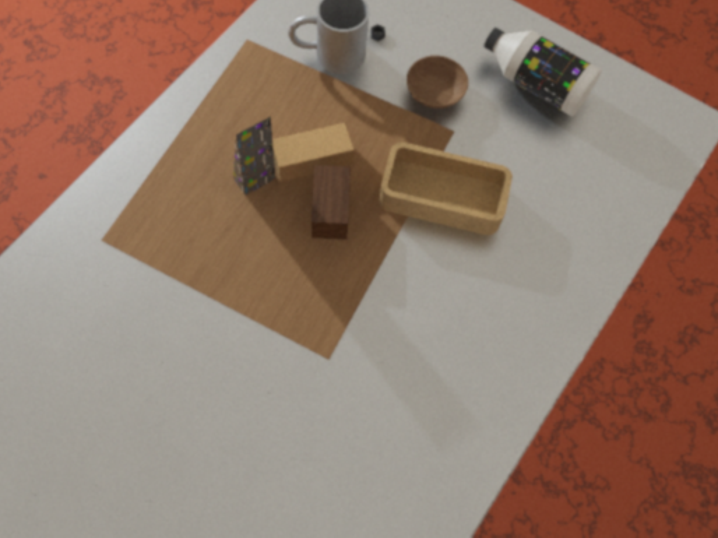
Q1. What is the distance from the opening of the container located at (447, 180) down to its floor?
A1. 3.2 cm.

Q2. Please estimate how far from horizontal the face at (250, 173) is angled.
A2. 90 deg.

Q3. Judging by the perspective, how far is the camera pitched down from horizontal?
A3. 67 deg.

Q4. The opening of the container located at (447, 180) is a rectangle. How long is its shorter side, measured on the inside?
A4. 6.2 cm.

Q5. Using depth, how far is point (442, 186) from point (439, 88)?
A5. 14.8 cm.

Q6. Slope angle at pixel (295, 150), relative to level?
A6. 0 deg.

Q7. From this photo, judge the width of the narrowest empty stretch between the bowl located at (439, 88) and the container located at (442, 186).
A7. 7.2 cm.

